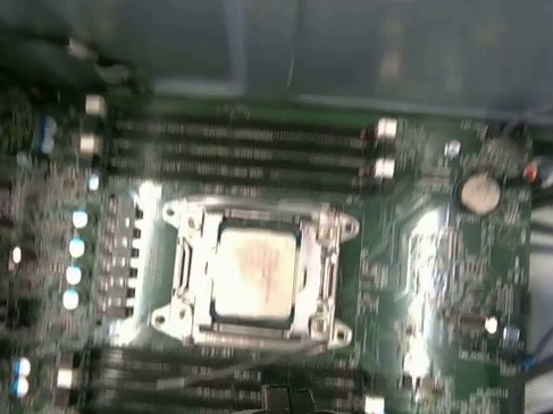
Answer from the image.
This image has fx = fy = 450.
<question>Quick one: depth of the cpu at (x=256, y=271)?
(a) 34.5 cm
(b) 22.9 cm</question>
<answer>(b)</answer>
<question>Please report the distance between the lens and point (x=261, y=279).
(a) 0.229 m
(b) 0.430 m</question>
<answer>(a)</answer>
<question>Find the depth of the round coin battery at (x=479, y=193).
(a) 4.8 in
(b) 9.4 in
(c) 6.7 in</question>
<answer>(b)</answer>
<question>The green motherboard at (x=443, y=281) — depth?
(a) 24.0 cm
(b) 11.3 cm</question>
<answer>(a)</answer>
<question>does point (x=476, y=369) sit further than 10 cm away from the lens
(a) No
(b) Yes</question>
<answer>(b)</answer>
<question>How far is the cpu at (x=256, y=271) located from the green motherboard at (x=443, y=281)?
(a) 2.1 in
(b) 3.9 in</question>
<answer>(b)</answer>
